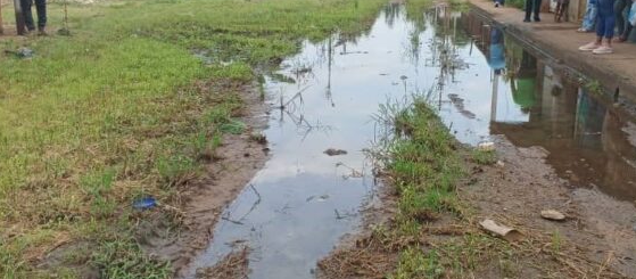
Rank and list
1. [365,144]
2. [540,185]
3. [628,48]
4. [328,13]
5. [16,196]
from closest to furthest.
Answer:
[16,196] < [540,185] < [365,144] < [628,48] < [328,13]

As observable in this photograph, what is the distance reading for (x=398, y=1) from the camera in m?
24.8

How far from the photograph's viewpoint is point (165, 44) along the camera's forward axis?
32.9 ft

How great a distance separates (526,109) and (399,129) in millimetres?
1679

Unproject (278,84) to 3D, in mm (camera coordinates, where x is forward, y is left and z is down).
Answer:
(7724, 435, -601)

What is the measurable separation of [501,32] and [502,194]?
10.4 metres

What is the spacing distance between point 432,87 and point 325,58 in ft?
8.45

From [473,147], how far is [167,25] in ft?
29.4

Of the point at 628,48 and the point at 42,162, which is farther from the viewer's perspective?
the point at 628,48

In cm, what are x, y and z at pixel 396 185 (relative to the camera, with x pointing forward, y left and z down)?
(434, -49, 28)

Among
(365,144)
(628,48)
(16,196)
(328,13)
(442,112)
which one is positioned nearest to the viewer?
(16,196)

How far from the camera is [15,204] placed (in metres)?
3.63

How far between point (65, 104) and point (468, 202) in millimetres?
3570

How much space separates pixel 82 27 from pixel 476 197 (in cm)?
979

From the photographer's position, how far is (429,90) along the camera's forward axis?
7.42 metres

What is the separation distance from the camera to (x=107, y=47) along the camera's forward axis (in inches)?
374

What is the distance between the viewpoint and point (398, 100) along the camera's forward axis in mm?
6911

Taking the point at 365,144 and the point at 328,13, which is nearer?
the point at 365,144

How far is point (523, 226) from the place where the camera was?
366 centimetres

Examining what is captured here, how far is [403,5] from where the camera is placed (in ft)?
74.8

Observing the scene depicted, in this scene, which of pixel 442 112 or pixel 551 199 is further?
pixel 442 112

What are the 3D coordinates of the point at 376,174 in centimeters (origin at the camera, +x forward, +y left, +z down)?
(466, -39, 24)

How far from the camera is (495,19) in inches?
608
